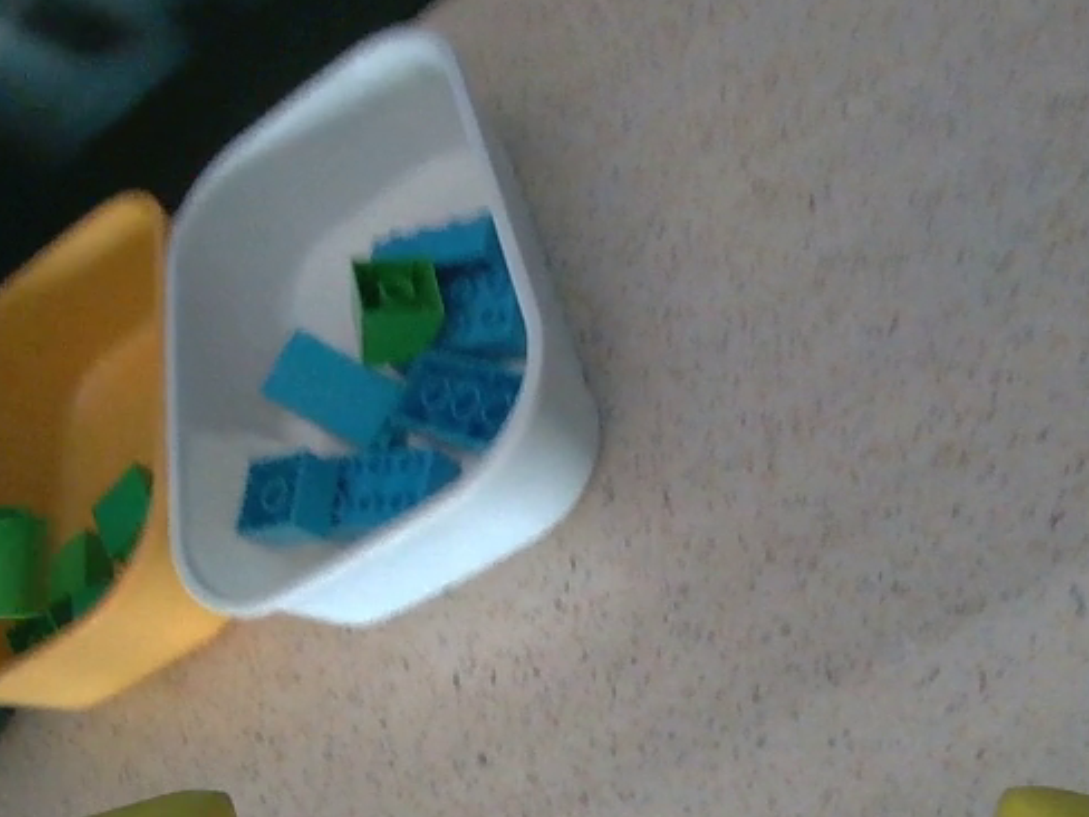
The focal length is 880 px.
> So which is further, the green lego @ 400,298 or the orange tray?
The orange tray
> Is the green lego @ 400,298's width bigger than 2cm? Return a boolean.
True
